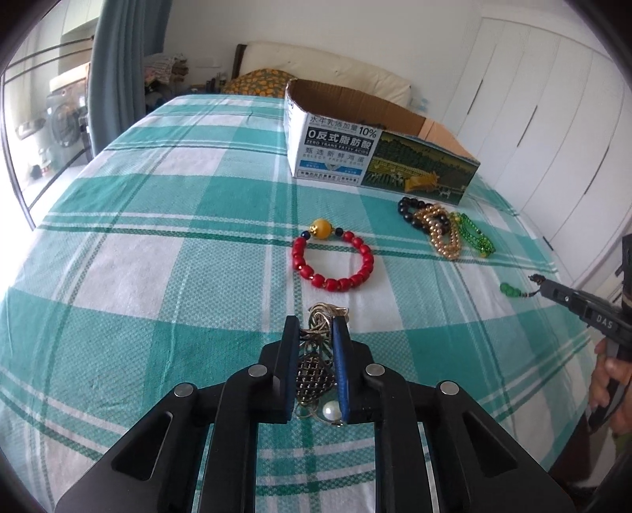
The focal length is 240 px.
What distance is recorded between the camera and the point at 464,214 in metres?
0.295

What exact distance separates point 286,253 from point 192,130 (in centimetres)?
30.2

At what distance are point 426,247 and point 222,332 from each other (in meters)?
0.215

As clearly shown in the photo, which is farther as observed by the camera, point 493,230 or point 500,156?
point 500,156

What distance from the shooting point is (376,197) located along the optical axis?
0.289m

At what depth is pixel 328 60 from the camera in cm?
164.2

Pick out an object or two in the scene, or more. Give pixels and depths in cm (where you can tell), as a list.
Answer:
- red bead bracelet (333, 259)
- gold necklace (325, 313)
- pearl (331, 410): 11.0 cm

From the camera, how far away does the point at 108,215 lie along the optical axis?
0.168 metres

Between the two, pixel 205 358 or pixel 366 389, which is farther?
pixel 205 358

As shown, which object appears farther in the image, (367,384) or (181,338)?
(181,338)

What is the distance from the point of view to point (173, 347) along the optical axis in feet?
0.392

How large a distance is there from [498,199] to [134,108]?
202.8 centimetres

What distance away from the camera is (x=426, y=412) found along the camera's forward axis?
0.206 ft

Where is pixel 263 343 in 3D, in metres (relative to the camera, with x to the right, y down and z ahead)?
(-0.030, 0.049, 0.138)

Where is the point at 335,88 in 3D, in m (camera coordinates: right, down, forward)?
(0.039, -0.304, 0.349)

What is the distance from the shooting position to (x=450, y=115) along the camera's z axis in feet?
7.131

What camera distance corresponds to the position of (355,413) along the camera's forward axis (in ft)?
0.206

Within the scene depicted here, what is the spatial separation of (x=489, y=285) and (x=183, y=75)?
261.0cm
